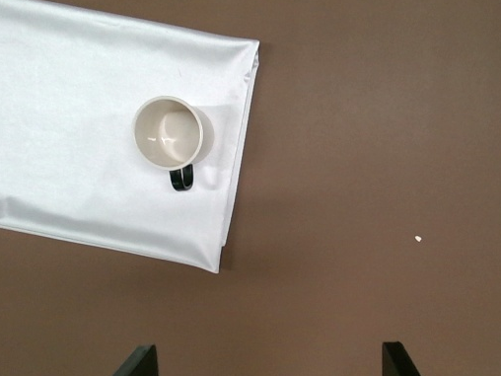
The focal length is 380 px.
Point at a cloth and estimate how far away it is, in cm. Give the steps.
Position in the image: (68, 119)
Opposite edges: (78, 242), (121, 16)
Apparent size = sqrt((121 - 78)^2 + (242 - 16)^2) = 230 px
Actual size ≈ 34.7 cm
Depth = focal length * actual size / apparent size = 380 * 34.7 / 230 = 57.3 cm
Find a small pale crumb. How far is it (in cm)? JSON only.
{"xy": [419, 239], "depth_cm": 59.0}
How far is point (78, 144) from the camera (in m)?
0.580
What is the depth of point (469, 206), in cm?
58.1
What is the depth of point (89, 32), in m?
0.555
